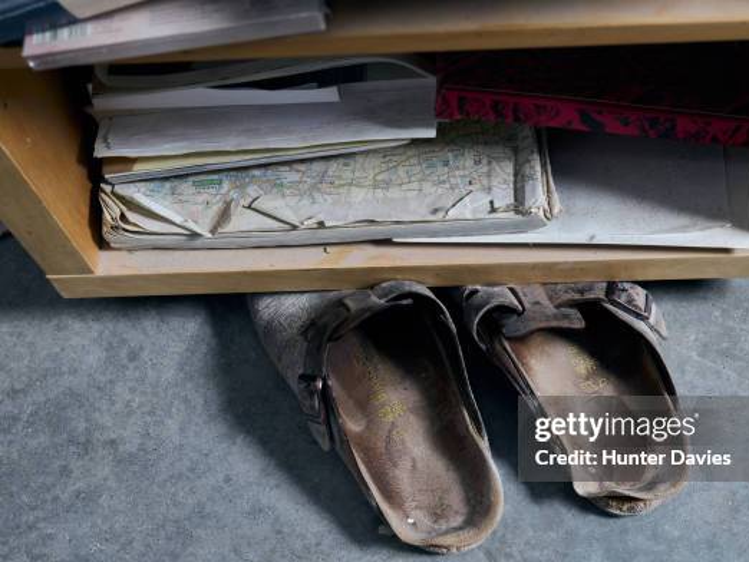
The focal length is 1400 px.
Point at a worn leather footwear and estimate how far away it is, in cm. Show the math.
Position in the image: (391, 405)
Edges: (313, 293), (482, 539)
Size in pixels = √((482 - 313)² + (539 - 293)²) = 298 px
Actual size ≈ 21.8 cm
Depth = focal length · actual size / size in pixels = 1400 · 21.8 / 298 = 102.4 cm
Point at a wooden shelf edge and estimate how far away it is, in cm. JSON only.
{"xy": [451, 268], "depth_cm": 100.6}
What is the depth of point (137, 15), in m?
0.804
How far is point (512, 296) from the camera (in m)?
1.014
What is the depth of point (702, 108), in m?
0.948
